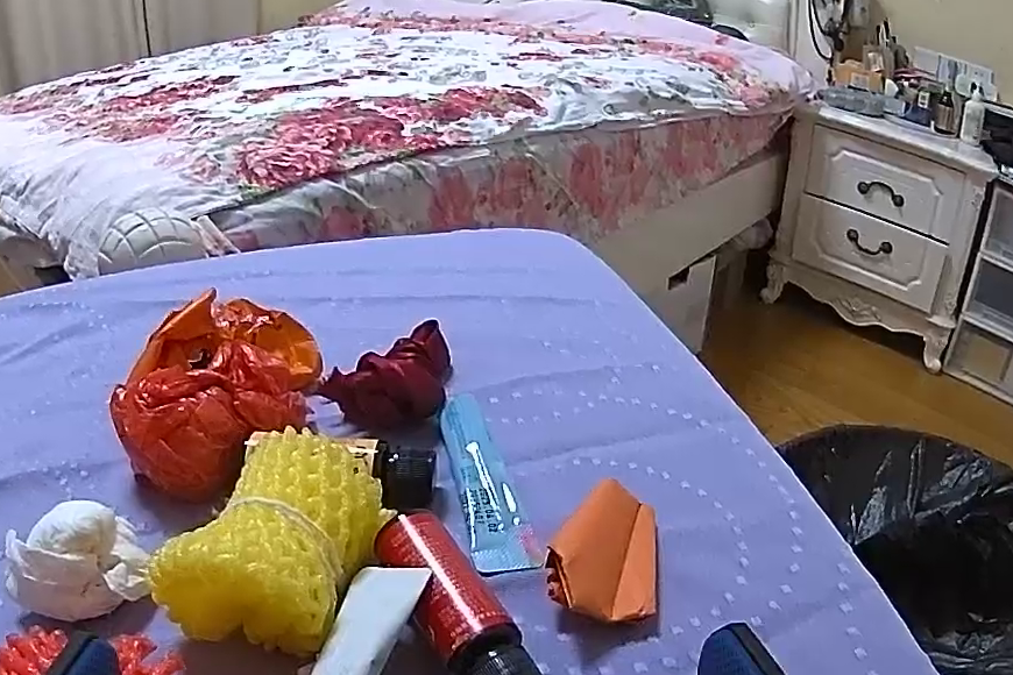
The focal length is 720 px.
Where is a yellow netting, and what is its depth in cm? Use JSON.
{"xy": [270, 566], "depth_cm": 18.4}
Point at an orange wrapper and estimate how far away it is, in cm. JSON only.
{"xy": [601, 561], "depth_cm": 21.2}
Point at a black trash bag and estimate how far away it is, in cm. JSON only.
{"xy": [976, 551], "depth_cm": 34.6}
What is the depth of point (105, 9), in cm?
231.5
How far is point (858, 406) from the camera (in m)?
1.355
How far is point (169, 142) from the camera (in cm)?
67.8
